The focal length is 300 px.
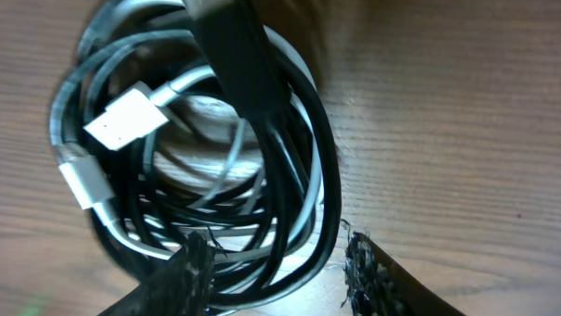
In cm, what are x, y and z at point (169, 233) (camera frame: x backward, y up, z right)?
(-14.0, -3.6, -5.2)

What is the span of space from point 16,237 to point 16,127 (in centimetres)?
8.8

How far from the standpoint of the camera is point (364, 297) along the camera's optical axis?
3.04 inches

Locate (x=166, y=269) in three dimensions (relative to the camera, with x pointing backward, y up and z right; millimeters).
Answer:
(-70, -26, -27)

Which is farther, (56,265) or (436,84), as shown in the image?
(56,265)

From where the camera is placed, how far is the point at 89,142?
4.79 inches

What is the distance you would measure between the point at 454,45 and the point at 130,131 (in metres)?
0.129

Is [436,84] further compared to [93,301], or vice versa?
[93,301]

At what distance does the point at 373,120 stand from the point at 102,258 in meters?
0.187

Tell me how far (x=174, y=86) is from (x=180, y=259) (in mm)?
62

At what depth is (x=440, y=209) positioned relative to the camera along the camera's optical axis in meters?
0.158

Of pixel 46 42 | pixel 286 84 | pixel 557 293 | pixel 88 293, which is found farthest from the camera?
pixel 88 293

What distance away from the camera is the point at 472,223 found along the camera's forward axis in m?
0.162

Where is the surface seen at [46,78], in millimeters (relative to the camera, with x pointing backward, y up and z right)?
(-129, 35, -104)

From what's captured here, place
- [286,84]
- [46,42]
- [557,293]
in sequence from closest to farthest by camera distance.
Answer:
[286,84]
[46,42]
[557,293]

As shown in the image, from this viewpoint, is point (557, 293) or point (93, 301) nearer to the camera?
point (557, 293)

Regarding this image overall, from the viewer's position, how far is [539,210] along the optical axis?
0.509ft

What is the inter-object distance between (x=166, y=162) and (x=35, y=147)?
6.8cm

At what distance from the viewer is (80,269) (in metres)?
0.200

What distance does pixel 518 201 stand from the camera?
0.153 meters

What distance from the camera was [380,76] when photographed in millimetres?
123

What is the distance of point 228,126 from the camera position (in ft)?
0.452

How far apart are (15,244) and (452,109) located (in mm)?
264
